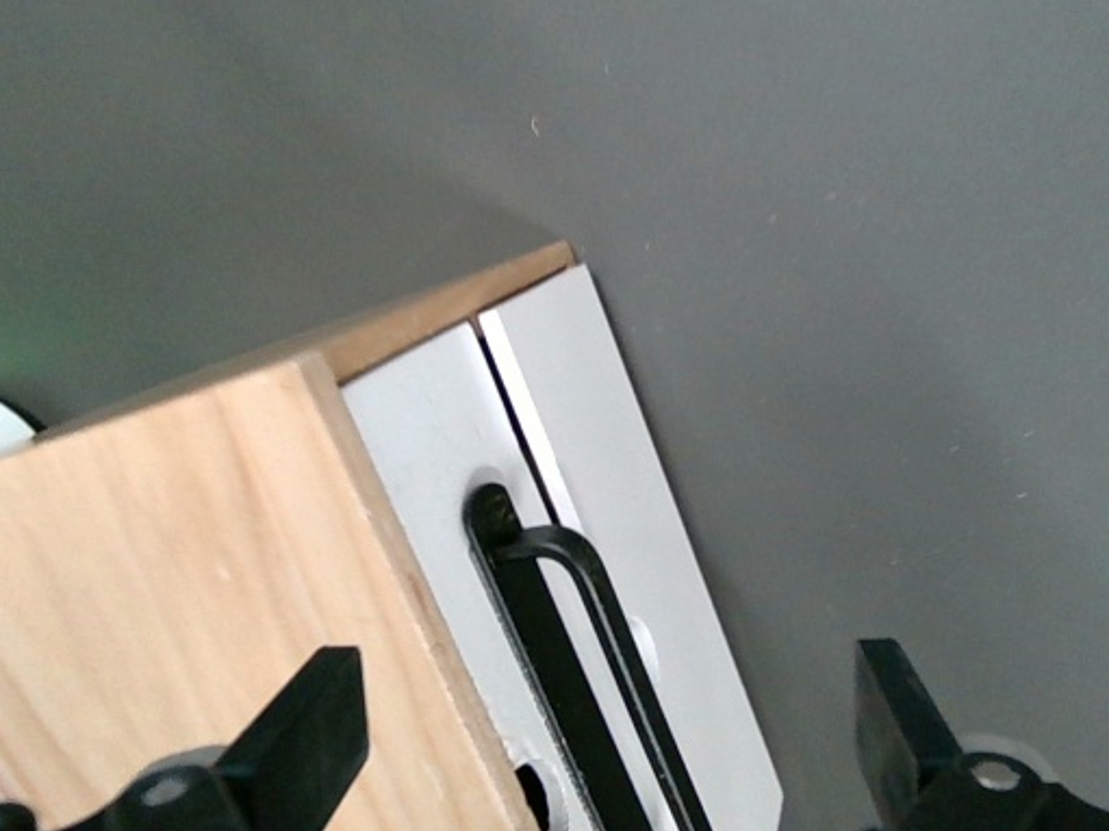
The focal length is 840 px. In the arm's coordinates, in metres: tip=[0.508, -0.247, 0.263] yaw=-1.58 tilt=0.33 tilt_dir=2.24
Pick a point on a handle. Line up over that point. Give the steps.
Handle: pixel (595, 699)
Spot straight below the gripper: (785, 349)
Error right in the image: about -0.049 m
Error up in the image: about -0.094 m
Image right, in the arm's axes = (cos(yaw), sin(yaw)) = (cos(-1.58), sin(-1.58)) = (-0.009, -1.000)
Image up, in the arm's axes = (-sin(yaw), cos(yaw)) = (1.000, -0.009)
Move = error right * image right + error up * image up = -0.049 * (-0.009, -1.000) + (-0.094) * (1.000, -0.009) = (-0.094, 0.050) m
Goal = tip + move = (0.508, -0.247) + (-0.094, 0.050) = (0.414, -0.197) m
Length of the move = sqrt((-0.094)^2 + 0.050^2) = 0.106 m
Lined up to begin with (within 0.02 m)? 0.106 >= 0.02, so no
